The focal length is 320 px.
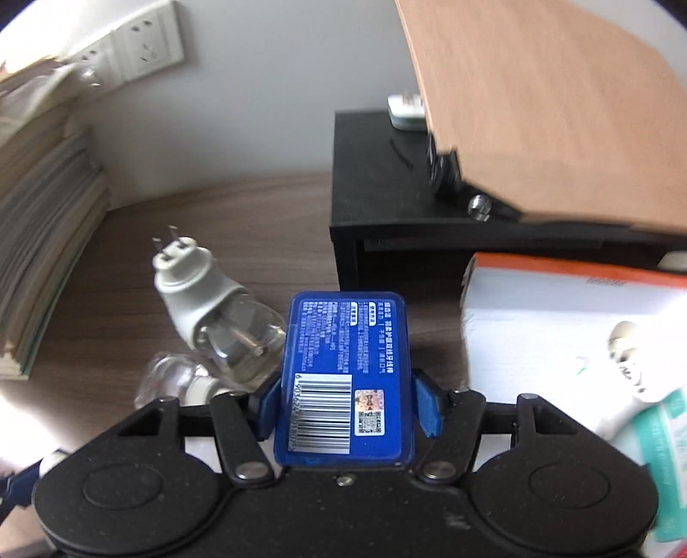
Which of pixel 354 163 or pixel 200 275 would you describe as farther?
pixel 354 163

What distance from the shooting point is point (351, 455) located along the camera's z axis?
0.106 metres

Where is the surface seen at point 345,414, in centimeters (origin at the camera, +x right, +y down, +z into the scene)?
(0.0, 4.2, 11.5)

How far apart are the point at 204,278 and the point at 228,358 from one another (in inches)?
1.97

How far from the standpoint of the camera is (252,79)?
0.274m

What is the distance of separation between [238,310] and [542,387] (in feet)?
0.645

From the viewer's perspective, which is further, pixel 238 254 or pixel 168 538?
pixel 238 254

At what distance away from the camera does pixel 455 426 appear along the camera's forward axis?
0.238 ft

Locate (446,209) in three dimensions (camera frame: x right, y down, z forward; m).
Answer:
(0.055, -0.049, 0.163)

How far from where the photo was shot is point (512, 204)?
138 mm

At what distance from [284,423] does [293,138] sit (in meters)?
0.322

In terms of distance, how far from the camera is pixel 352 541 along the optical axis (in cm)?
4.0

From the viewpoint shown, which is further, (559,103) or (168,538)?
(559,103)

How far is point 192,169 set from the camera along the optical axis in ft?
1.165

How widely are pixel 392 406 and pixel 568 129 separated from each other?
0.207m

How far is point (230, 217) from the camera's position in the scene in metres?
0.311

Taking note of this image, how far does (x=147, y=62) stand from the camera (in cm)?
23.3

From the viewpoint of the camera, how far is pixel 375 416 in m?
0.114

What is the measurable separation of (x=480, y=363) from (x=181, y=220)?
32.8 cm

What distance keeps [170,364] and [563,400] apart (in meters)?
0.245

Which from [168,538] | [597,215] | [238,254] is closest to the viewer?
[168,538]

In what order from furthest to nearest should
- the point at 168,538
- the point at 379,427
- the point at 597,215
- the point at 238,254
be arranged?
the point at 238,254 → the point at 597,215 → the point at 379,427 → the point at 168,538

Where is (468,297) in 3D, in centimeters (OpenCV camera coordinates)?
(8.2, -0.3, 20.1)
